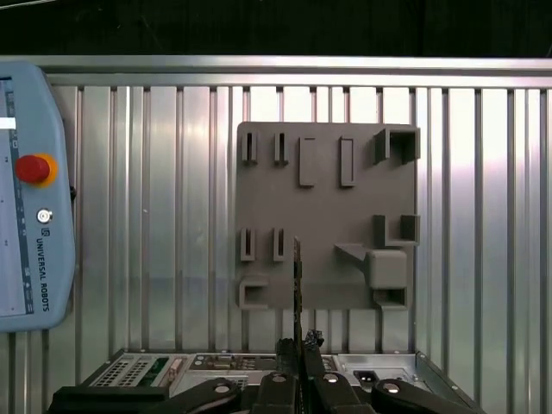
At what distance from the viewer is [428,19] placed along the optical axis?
3.973 ft

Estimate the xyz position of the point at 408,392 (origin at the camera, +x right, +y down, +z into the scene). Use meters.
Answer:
(0.042, 0.057, 0.106)

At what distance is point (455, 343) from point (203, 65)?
44.7 cm

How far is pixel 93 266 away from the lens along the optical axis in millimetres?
402

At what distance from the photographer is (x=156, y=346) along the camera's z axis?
0.400m

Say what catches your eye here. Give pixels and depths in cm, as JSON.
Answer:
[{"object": "teach pendant", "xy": [29, 197], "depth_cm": 36.5}]

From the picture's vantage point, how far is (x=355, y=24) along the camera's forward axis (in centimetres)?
120.7

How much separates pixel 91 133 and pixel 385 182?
0.349 m

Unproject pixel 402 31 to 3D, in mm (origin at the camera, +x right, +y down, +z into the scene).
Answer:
(451, -641, 1209)

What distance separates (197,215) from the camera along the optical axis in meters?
0.403

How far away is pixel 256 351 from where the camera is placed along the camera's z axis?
40.0 cm

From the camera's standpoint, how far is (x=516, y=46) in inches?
47.91

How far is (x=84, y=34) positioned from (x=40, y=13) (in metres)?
0.169

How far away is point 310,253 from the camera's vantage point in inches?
15.64

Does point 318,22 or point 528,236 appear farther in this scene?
point 318,22

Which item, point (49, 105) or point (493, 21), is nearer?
point (49, 105)

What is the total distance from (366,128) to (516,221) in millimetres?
211

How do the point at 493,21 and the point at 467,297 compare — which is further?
the point at 493,21
